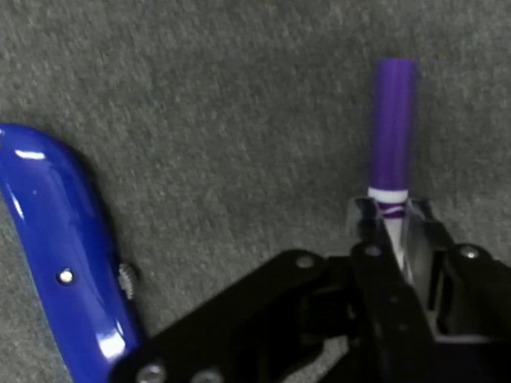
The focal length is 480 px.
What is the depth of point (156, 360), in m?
0.09
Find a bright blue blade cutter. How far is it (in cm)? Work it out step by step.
Position in the image: (57, 242)
Endpoints: (31, 275), (114, 244)
Span in pixels = √((114 − 31)² + (275 − 244)²) = 89 px
Actual span ≈ 3.1 cm
Depth = focal length × actual span / span in pixels = 480 × 3.1 / 89 = 16.7 cm
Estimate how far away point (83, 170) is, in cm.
17.8
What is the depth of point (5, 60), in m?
0.17
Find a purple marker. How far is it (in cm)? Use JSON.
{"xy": [394, 125], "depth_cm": 16.6}
